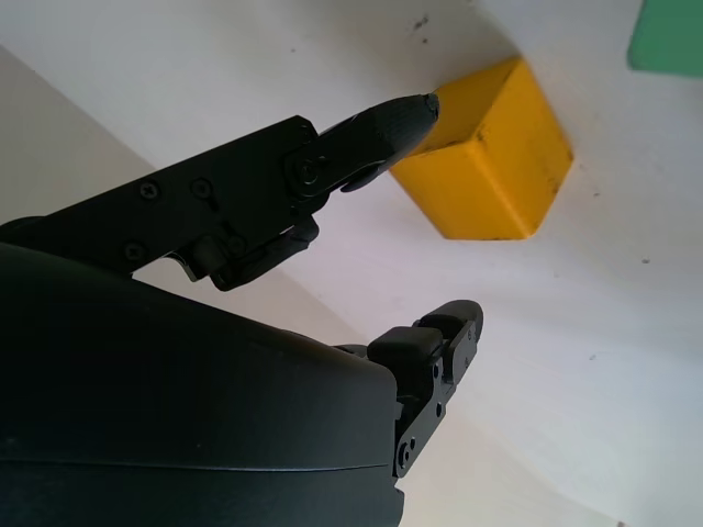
(1) what depth is pixel column 159, row 68 at
Give it in mm. No need to be exact.
Solution: 322
(2) How much further from the camera does pixel column 557, row 367 appear to be than pixel column 375, row 23 in mm? No need to be exact.
Solution: 177
(3) Point to the green block, then give the depth in mm. If it isn't there, say "none".
Solution: column 670, row 32, 80 millimeters
